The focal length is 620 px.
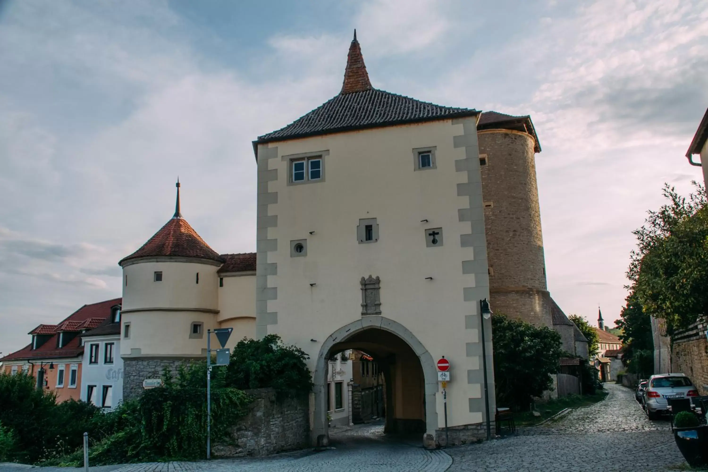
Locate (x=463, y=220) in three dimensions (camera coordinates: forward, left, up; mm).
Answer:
(18297, -3228, 464)

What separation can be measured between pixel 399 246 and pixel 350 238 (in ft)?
5.14

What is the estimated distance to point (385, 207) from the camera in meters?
19.0

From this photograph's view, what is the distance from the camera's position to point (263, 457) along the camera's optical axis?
1491 centimetres

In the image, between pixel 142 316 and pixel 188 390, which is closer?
pixel 188 390

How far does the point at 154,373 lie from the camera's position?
26.2m

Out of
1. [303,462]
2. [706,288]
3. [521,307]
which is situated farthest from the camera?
[521,307]

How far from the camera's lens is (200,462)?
1356 centimetres

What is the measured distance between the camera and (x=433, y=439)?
665 inches

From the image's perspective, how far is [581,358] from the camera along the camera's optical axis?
4581cm

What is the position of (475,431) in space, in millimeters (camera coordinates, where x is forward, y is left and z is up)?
(16938, -3337, -5347)

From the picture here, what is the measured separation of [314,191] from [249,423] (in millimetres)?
7720

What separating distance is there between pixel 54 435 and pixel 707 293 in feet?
60.4

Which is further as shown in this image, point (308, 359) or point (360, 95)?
point (360, 95)

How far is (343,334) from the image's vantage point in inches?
725

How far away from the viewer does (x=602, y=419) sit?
22.5 meters

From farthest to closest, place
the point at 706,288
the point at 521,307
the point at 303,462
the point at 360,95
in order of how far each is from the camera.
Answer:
the point at 521,307, the point at 360,95, the point at 706,288, the point at 303,462

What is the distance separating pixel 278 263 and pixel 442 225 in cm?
527

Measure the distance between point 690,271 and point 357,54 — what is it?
15.2m

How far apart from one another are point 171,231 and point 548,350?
17430 millimetres

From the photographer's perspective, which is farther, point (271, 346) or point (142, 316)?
point (142, 316)

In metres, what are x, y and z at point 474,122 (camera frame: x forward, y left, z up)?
(19.02, -3.69, 3.49)

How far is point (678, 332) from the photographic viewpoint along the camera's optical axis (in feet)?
102
